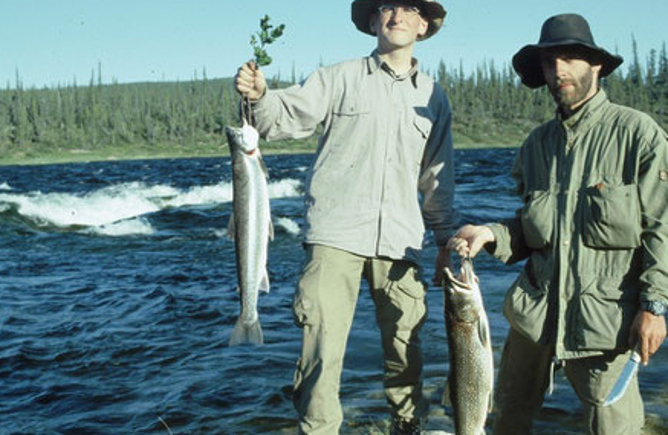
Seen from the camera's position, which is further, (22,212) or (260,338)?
(22,212)

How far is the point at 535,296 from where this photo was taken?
3822 millimetres

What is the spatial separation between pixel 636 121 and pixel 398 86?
154 centimetres

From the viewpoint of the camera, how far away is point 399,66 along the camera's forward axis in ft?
15.2

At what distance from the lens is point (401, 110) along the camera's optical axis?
459 centimetres

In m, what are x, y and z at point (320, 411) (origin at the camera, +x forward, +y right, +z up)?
(4.28, -0.08, -1.12)

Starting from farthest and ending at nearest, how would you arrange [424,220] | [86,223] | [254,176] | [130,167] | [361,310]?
[130,167], [86,223], [361,310], [424,220], [254,176]

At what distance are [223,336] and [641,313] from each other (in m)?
7.54

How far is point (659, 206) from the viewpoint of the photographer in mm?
3454

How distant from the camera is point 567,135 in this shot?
3820mm

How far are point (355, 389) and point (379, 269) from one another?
3.63 meters

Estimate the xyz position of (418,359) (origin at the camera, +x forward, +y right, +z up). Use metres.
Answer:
(4.66, 0.53, -0.89)

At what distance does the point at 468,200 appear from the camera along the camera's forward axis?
29171 millimetres

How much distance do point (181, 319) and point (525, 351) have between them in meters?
8.18

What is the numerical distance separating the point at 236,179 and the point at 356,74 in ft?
3.37

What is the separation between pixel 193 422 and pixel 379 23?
4.23 metres

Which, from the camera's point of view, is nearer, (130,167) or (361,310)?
(361,310)

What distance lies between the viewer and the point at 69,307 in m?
12.3

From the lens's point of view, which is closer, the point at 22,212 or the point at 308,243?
the point at 308,243

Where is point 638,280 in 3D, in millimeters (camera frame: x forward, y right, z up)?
(3618, 1505, -310)

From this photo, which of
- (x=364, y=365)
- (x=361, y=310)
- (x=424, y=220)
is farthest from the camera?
(x=361, y=310)

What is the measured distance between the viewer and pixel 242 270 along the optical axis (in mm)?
4377

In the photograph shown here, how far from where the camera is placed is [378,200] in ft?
14.6
